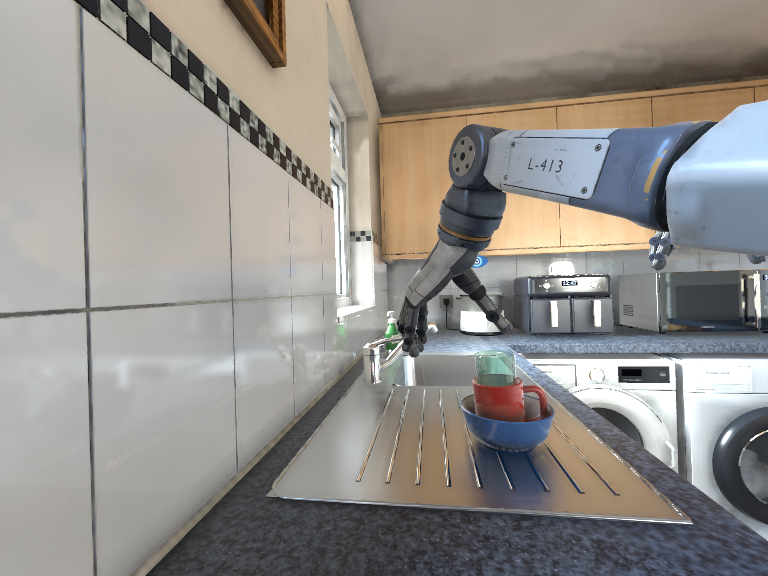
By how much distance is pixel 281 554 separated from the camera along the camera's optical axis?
33.0 cm

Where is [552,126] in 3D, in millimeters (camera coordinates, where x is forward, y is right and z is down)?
(1711, 867, -831)

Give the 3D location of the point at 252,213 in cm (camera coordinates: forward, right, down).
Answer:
(52.9, -20.9, -11.8)

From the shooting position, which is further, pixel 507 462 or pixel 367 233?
pixel 367 233

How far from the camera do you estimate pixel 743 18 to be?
4.748 ft

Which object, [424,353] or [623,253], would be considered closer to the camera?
[424,353]

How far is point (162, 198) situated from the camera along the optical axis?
350 millimetres

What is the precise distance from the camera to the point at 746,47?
1.630m

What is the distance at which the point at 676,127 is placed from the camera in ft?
0.555

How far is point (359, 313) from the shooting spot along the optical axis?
1.274 meters

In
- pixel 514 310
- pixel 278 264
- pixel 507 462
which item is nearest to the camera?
pixel 507 462

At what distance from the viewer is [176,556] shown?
331mm

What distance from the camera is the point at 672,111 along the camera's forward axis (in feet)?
5.361

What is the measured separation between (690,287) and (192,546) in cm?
205.5

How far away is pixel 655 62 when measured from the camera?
1721mm

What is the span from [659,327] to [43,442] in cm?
206.4

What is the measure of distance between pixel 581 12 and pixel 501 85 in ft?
1.695

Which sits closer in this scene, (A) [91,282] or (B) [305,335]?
(A) [91,282]

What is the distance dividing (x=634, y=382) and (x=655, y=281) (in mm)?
569

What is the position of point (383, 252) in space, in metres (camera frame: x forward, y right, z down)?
(1.835, -0.003, -0.196)

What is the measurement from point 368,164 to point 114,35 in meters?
1.424

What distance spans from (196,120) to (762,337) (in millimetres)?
2190

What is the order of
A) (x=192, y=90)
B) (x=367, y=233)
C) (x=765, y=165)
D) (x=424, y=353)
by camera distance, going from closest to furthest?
(x=765, y=165) → (x=192, y=90) → (x=424, y=353) → (x=367, y=233)
